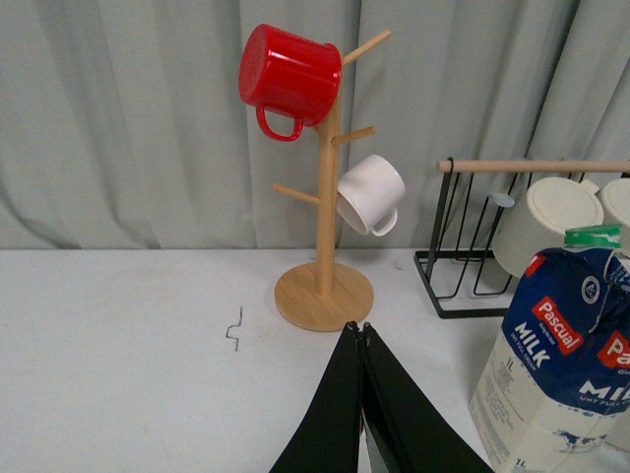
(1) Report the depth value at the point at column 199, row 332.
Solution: 45.9 centimetres
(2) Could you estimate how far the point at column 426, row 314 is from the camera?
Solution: 48.8 centimetres
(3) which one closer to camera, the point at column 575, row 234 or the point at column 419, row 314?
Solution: The point at column 575, row 234
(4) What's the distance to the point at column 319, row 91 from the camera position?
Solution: 33.4 centimetres
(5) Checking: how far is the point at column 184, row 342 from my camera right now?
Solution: 44.6 centimetres
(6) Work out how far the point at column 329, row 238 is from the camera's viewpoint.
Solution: 44.9 centimetres
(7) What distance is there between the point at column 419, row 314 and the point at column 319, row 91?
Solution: 29.6 centimetres
